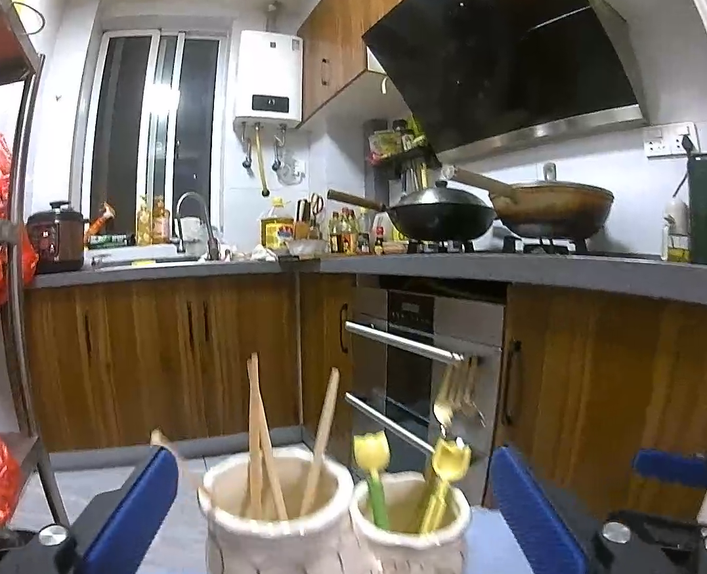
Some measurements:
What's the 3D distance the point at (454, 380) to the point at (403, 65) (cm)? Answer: About 137 centimeters, straight-line.
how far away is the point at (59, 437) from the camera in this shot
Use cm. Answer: It's roughly 117 centimeters from the lens.
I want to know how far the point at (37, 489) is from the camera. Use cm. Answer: It's roughly 102 centimeters from the lens.
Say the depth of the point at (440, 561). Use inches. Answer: Approximately 8 inches.
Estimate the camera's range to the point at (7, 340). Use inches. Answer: 43 inches, roughly.
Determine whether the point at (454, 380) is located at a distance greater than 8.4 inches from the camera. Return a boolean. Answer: True
